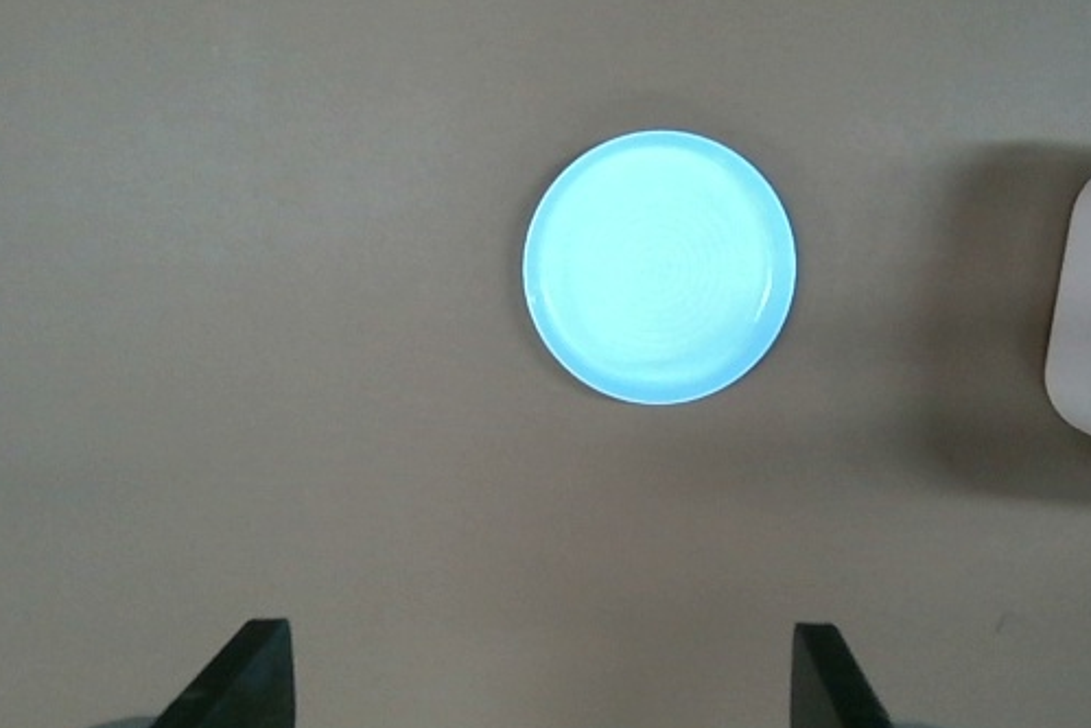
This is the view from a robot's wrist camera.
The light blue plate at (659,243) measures 18.7 centimetres across.
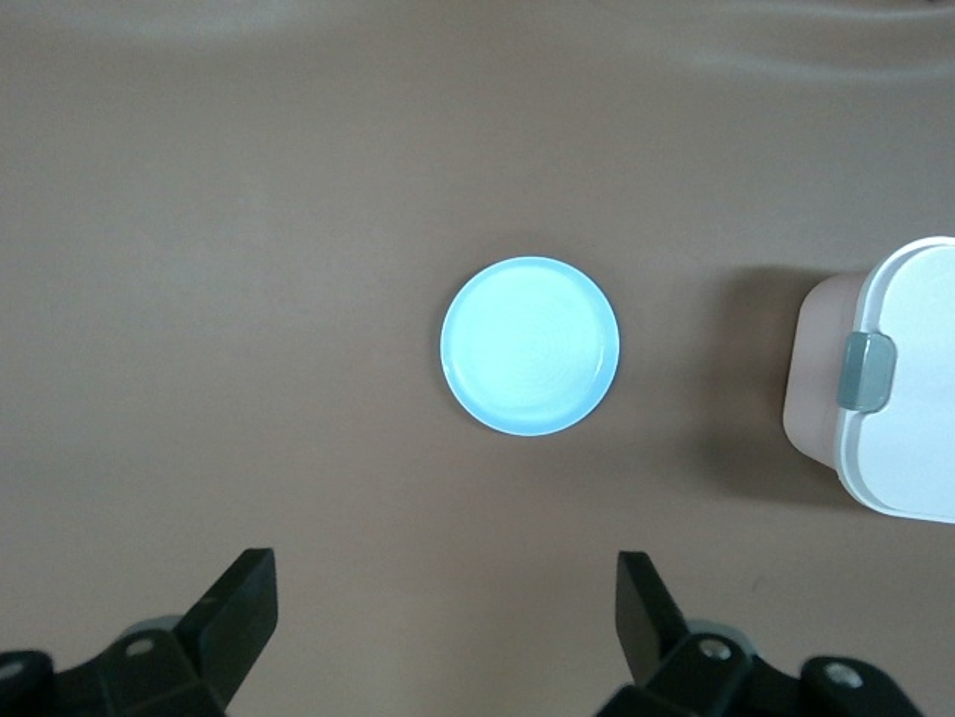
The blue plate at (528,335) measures 18.7 centimetres across.
